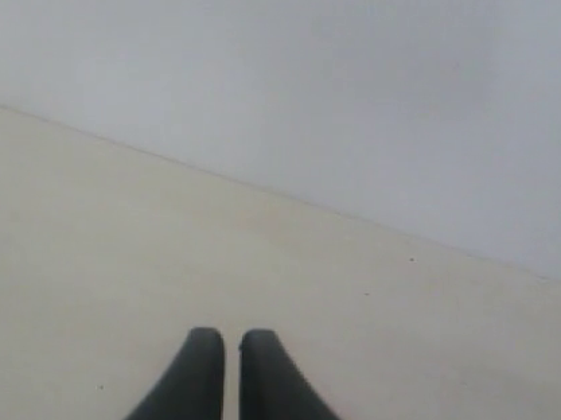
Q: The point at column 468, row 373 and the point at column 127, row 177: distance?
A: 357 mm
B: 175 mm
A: A
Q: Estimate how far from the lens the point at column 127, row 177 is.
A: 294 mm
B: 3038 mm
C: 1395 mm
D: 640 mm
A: D
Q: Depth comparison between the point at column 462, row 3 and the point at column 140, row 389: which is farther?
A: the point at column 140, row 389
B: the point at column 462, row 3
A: B
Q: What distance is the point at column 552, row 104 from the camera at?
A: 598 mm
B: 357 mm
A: A
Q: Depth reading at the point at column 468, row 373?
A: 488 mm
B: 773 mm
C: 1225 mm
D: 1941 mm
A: A
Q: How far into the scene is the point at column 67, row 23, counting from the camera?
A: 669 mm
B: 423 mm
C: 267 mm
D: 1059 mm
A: A
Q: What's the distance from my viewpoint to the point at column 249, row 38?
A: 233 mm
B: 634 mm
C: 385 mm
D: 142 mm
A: B
